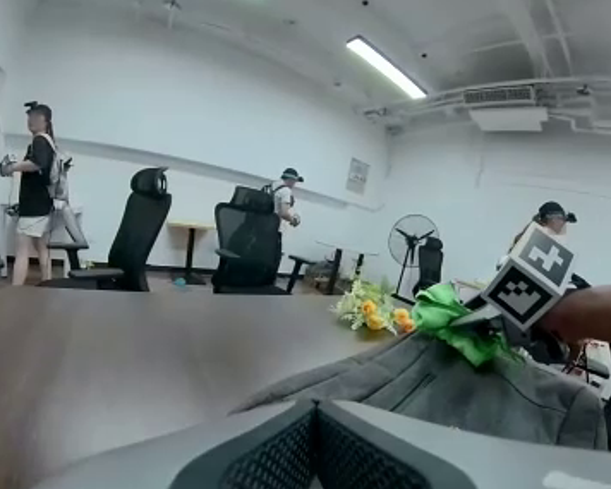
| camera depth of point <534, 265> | 20.3cm |
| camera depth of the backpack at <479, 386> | 27.0cm |
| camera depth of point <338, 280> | 424.5cm |
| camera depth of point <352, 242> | 455.8cm |
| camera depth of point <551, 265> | 19.8cm |
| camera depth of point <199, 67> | 275.1cm |
